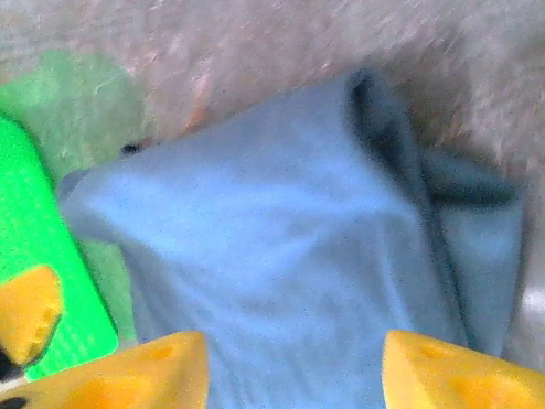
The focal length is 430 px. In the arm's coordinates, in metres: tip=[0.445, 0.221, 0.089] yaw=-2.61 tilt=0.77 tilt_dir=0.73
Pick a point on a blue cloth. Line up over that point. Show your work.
Blue cloth: pixel (344, 241)
Where the gripper would land: (423, 233)
Error right in the picture ≈ -0.025 m
Error up in the picture ≈ -0.014 m
Picture right, in the arm's axes = (cos(yaw), sin(yaw)) = (cos(-2.61), sin(-2.61)) = (-0.862, -0.507)
Picture up, in the arm's axes = (-sin(yaw), cos(yaw)) = (0.507, -0.862)
Move = error right × picture right + error up × picture up = -0.025 × (-0.862, -0.507) + (-0.014) × (0.507, -0.862) = (0.014, 0.025) m
Target = tip + move = (0.445, 0.221) + (0.014, 0.025) = (0.459, 0.246) m
Distance to move = √(0.014² + 0.025²) = 0.029 m
Lined up to begin with (within 0.02 m)? 0.029 ≥ 0.02, so no
